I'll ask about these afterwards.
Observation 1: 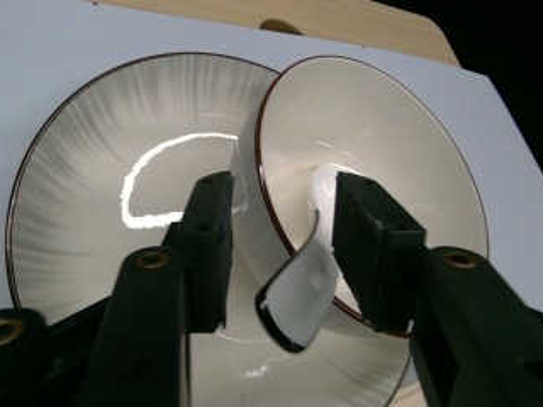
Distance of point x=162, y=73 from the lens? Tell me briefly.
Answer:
It's 0.170 m away.
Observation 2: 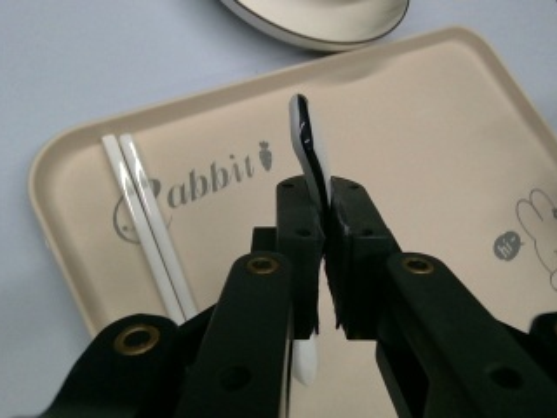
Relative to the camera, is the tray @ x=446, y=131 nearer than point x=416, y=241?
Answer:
No.
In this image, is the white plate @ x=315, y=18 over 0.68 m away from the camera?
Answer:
No.
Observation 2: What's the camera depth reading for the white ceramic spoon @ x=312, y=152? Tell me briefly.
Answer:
It's 0.096 m away.
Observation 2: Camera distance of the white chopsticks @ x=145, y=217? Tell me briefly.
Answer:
Looks like 0.201 m.
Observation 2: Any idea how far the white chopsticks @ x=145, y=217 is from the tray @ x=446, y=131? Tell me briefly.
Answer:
I get 0.236 m.
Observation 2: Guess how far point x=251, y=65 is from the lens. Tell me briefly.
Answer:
Its depth is about 0.262 m.
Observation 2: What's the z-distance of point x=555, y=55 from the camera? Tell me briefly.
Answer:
About 0.395 m.
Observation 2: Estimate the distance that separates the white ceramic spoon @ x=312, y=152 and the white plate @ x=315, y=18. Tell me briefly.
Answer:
Around 0.234 m.
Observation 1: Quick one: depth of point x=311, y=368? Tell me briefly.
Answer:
It's roughly 0.164 m from the lens.
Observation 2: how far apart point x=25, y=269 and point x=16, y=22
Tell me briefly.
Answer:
It comes to 0.146 m.
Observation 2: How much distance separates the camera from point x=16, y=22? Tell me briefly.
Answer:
Close to 0.222 m.
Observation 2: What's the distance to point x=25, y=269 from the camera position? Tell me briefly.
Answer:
It's 0.180 m away.
